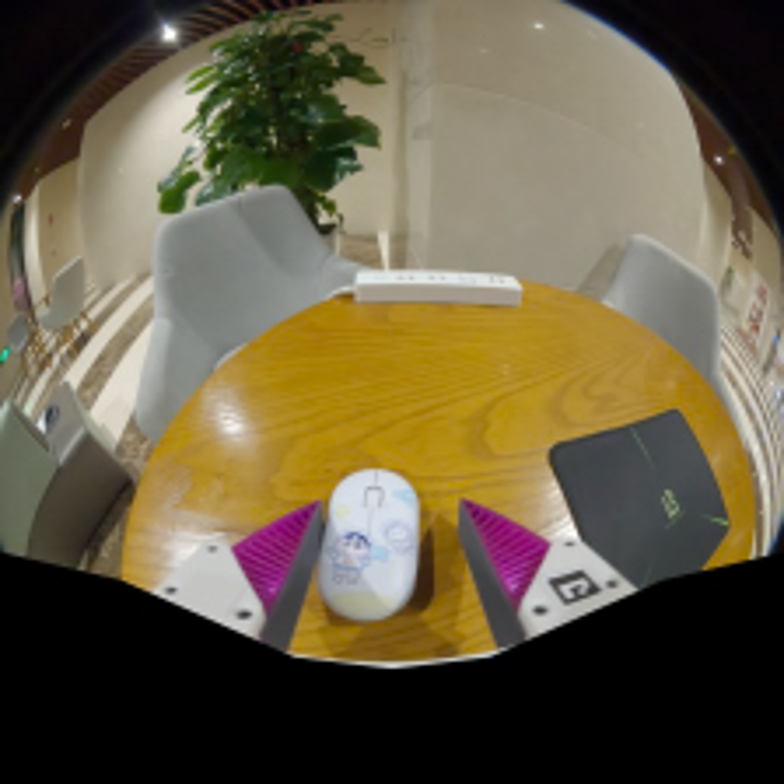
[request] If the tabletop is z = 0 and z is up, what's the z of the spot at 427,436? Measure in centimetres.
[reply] 0.0 centimetres.
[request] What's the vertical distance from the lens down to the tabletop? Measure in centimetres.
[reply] 19.9 centimetres.
